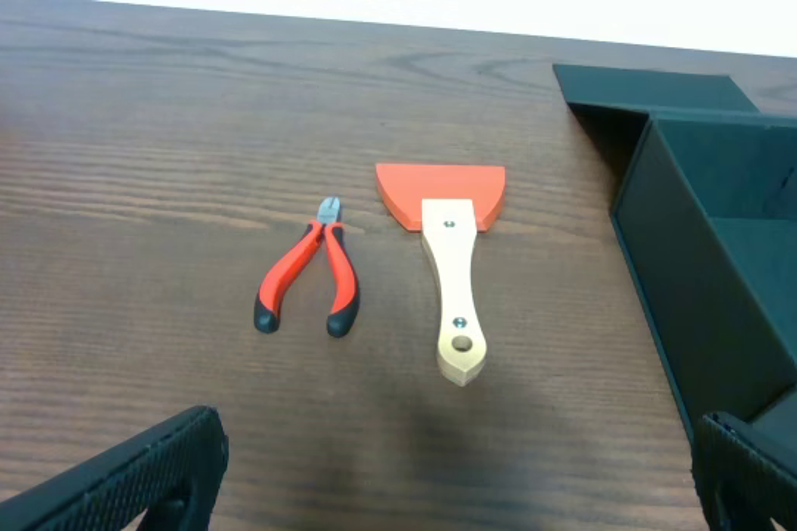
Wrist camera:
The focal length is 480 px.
Horizontally, the box at pixel (771, 205) is offset from the gripper to the right.
Lining my fingers up with the pliers at pixel (325, 227) takes a sideways move of 3 inches to the left.
